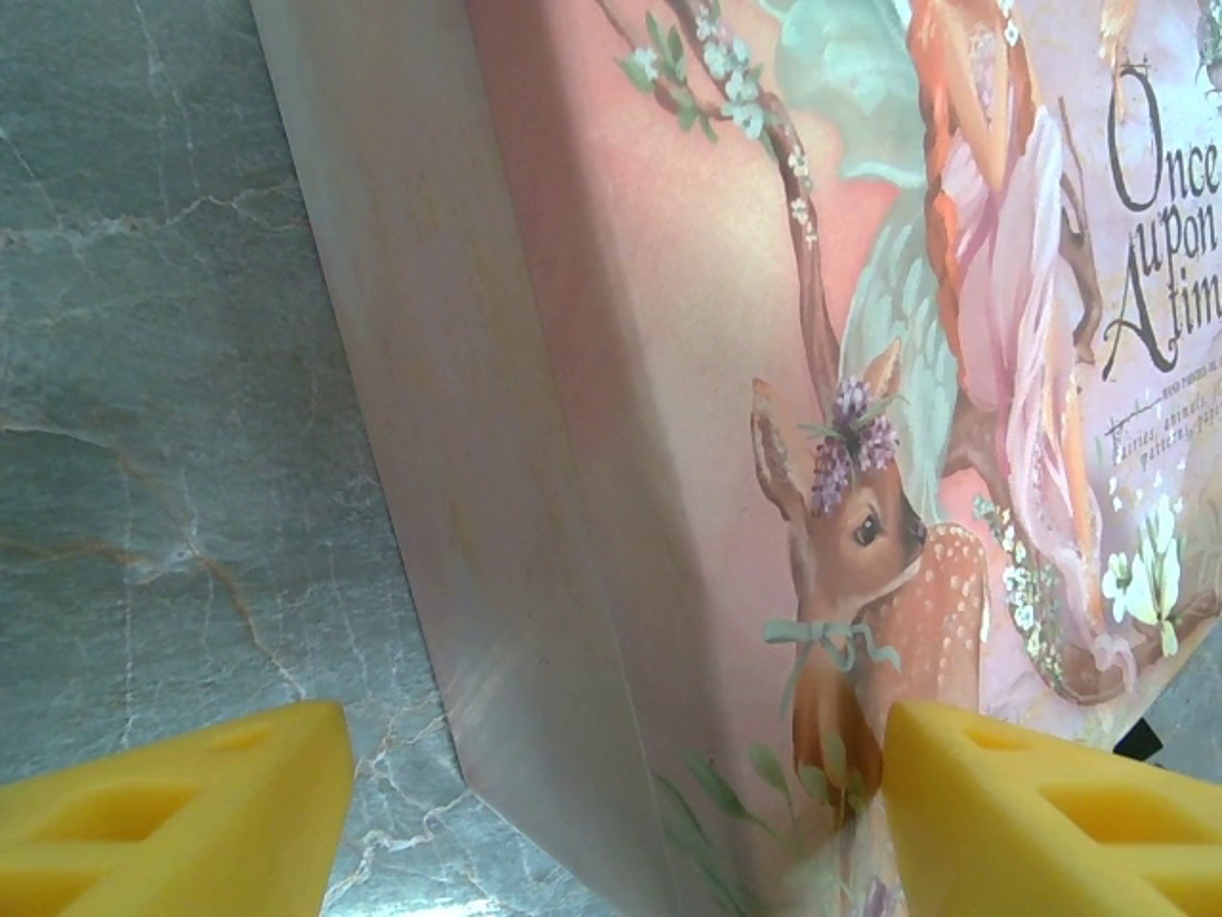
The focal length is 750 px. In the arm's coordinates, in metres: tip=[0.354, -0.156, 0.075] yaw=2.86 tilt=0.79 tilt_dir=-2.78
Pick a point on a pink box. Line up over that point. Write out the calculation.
Pink box: pixel (783, 329)
Going straight down, the gripper lands at: (611, 738)
Gap right in the image ≈ 0.010 m
Gap up in the image ≈ 0.050 m
Image right, in the arm's axes = (cos(yaw), sin(yaw)) = (cos(2.86), sin(2.86)) = (-0.961, 0.278)
Image up, in the arm's axes = (-sin(yaw), cos(yaw)) = (-0.278, -0.961)
Move = gap right · image right + gap up · image up = 0.010 · (-0.961, 0.278) + 0.050 · (-0.278, -0.961) = (-0.024, -0.045) m
Goal = tip + move = (0.354, -0.156) + (-0.024, -0.045) = (0.330, -0.201) m
Distance to move = √((-0.024)² + (-0.045)²) = 0.051 m
Already lined up (within 0.02 m)? 0.051 ≥ 0.02, so no
